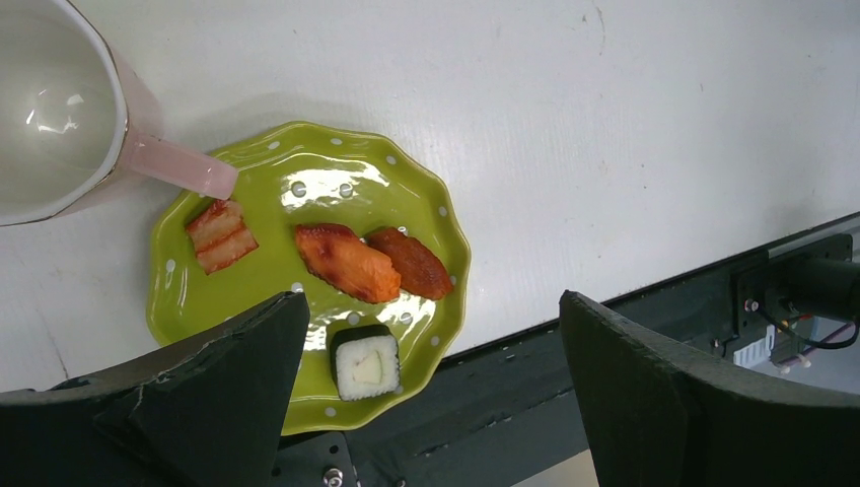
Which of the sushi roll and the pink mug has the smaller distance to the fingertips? The sushi roll
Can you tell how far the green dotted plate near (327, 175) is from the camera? 27.6 centimeters
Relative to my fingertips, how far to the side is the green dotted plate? Left: 6.8 centimeters
